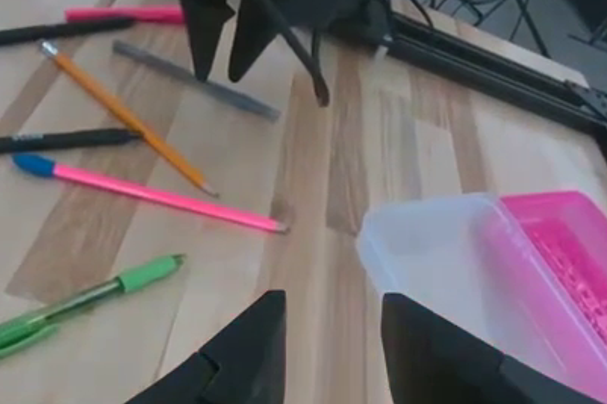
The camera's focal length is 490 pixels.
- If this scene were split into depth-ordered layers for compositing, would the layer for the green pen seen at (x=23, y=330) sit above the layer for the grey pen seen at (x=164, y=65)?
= yes
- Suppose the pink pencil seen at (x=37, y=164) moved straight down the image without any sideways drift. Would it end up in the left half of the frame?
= yes
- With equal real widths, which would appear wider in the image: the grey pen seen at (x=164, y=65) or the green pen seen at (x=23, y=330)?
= the green pen
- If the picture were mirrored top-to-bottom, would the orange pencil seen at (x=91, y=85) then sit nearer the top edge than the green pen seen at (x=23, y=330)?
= no
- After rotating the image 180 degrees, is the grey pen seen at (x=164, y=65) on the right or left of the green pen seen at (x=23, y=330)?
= left
